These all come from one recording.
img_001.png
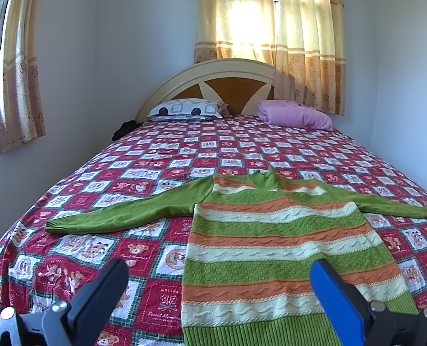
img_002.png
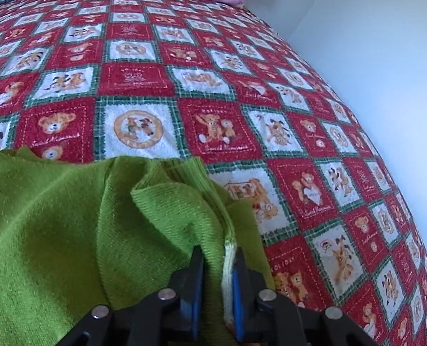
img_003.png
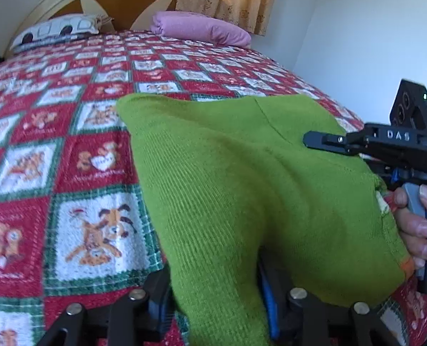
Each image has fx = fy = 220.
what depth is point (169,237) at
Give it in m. About 0.10 m
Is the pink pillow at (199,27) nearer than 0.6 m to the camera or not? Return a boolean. False
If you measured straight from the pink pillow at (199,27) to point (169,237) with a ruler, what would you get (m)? About 1.20 m
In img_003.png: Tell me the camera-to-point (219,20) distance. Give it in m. About 1.05 m
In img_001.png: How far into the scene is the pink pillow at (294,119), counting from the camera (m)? About 1.48 m
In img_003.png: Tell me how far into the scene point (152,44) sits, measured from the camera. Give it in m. About 0.78 m
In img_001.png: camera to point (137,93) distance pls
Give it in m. About 1.96 m
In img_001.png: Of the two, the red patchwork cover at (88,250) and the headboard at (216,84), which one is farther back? The headboard
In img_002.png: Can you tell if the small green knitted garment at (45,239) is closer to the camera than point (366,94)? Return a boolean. True
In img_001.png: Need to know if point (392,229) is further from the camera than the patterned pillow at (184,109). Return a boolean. False
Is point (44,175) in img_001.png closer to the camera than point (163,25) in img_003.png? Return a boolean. False
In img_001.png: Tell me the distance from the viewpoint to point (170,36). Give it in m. About 1.76 m
